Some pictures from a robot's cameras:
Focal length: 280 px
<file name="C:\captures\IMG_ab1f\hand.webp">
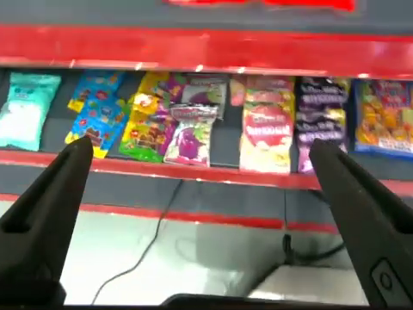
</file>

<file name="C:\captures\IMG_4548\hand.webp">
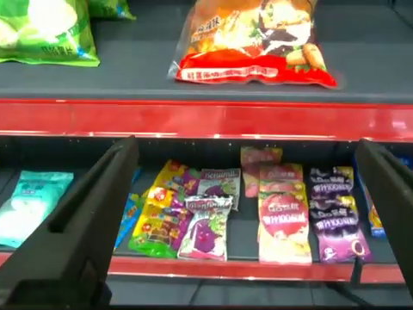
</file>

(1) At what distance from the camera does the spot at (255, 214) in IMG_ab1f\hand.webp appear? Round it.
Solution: 101 cm
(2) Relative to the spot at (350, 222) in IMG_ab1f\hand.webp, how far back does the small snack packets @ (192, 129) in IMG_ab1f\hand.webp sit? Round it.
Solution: 55 cm
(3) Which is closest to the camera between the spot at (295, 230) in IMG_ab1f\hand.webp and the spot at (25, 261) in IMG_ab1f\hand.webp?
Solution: the spot at (25, 261) in IMG_ab1f\hand.webp
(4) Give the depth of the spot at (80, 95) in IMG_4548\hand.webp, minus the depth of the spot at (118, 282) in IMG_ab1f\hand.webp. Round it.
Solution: -70 cm
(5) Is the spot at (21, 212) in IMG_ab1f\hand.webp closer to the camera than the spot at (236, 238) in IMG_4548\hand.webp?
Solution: yes
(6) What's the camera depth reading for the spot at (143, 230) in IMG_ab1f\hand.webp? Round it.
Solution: 106 cm
